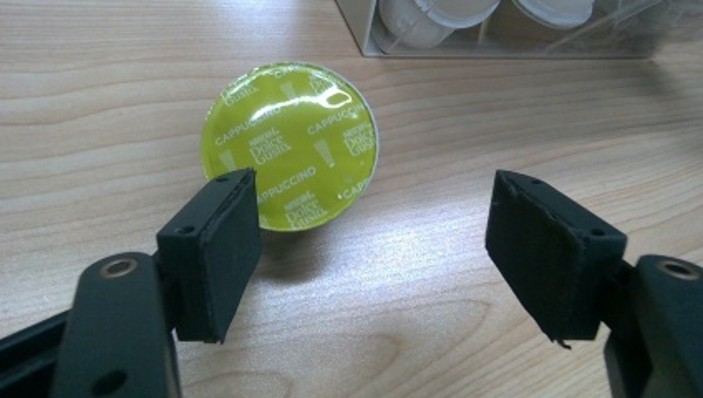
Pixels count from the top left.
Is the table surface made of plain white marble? No, it has a light wood-grain look
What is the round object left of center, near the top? A coffee capsule
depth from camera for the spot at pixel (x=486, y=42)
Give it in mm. The spot at pixel (x=486, y=42) sits about 216 mm away.
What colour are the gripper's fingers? Black
